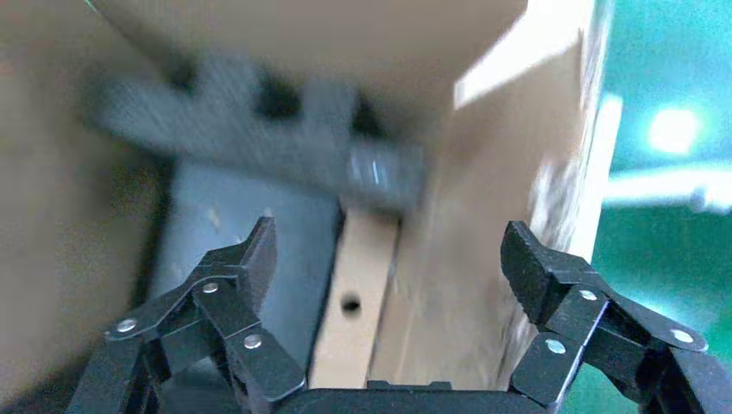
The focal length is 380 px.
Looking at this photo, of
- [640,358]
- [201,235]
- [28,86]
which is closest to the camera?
[640,358]

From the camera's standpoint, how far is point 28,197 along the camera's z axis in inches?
8.74

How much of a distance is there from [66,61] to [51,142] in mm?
50

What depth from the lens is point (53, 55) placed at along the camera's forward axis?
8.49 inches

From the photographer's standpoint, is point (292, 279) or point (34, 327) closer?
point (34, 327)

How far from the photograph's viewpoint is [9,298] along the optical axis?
0.743 ft

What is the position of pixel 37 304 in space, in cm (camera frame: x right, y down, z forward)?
(-21.9, 6.2, 24.7)

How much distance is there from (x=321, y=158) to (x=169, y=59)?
0.465ft

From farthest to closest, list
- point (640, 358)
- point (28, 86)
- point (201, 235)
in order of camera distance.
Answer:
1. point (201, 235)
2. point (28, 86)
3. point (640, 358)

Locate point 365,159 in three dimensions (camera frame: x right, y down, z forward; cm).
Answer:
(-0.2, -3.9, 28.0)

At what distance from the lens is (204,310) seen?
0.312 feet

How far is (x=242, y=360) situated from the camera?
77 millimetres

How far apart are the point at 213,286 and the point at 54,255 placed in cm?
22.5

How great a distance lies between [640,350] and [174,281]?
1.186 ft

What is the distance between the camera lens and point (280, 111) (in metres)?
0.281

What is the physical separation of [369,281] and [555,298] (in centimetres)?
23.6

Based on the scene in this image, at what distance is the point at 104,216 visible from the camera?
29.0 centimetres

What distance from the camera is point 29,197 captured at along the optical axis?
22.3cm

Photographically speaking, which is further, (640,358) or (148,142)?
(148,142)

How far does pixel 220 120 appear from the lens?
10.67 inches

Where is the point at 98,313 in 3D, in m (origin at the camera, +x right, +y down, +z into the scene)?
(-0.223, 0.085, 0.309)

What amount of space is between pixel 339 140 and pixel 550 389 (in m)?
0.234
